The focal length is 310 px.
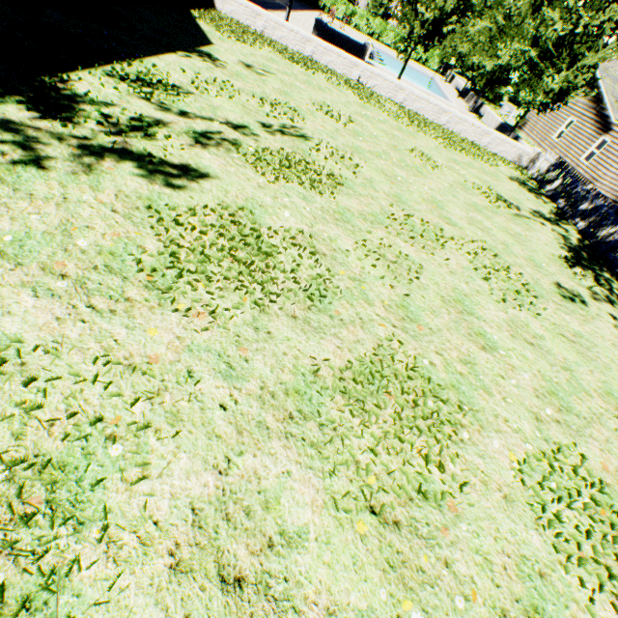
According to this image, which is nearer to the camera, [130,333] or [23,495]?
[23,495]

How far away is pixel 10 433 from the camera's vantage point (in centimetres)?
219

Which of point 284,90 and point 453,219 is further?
point 284,90

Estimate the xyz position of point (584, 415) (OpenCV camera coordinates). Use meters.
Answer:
(4.16, 1.61, 4.66)

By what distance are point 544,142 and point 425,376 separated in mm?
31343

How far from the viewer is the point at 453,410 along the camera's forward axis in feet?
12.3

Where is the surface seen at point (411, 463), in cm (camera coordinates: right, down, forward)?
(105, 157, 314)

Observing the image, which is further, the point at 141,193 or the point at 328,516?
the point at 141,193

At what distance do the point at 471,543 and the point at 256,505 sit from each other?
80.4 inches

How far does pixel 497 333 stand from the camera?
17.3ft

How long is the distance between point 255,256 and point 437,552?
3.78 meters

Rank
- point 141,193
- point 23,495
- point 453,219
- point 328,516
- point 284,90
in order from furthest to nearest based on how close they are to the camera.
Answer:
point 284,90 > point 453,219 > point 141,193 > point 328,516 > point 23,495

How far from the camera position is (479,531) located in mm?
2934

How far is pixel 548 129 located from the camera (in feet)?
83.2

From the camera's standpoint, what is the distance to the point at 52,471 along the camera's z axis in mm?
2135

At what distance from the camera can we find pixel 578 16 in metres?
13.7

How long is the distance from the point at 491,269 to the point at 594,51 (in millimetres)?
15167

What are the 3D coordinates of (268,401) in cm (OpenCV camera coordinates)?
(-39, 90, 303)

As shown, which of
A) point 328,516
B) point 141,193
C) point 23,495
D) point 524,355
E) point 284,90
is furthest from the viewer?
point 284,90

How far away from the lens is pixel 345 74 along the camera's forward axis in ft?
50.3

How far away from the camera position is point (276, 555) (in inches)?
89.5

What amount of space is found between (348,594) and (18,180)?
5427 millimetres

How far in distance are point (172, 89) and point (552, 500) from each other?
387 inches
